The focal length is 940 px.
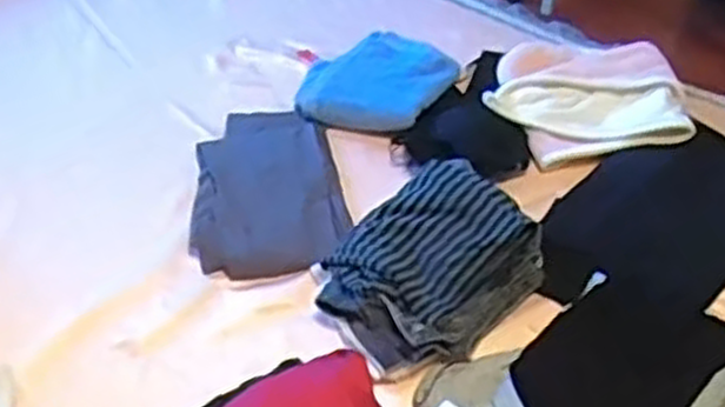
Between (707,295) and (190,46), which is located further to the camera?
(190,46)

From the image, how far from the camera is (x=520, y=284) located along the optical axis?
3.794 feet

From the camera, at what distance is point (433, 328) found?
107.9cm

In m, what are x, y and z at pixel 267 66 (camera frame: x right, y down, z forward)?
(-0.147, -0.213, 1.464)

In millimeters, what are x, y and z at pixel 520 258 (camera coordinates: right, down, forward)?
(195, 67, 1153)

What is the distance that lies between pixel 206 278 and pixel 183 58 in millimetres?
439

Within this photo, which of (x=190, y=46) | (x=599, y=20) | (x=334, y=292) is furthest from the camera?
(x=599, y=20)

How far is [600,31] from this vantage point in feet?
7.48

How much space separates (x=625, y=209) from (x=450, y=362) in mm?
314

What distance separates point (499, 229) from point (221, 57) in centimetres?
59.5

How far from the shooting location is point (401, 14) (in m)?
1.54

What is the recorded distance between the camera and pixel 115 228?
128.4 centimetres

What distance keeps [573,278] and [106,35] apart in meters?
0.82

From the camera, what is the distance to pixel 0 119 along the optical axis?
1422mm

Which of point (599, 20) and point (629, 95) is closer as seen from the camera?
point (629, 95)

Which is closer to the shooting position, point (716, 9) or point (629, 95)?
point (629, 95)

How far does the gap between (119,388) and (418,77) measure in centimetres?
59.5

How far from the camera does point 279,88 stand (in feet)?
4.66

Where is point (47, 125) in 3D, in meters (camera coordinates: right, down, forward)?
(-0.466, -0.116, 1.408)

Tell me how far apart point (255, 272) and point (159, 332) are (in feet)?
0.45

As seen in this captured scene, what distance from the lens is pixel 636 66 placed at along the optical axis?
136.5 cm

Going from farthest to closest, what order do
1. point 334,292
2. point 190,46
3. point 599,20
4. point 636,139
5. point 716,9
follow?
point 599,20
point 716,9
point 190,46
point 636,139
point 334,292

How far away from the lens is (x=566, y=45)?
146.5 centimetres
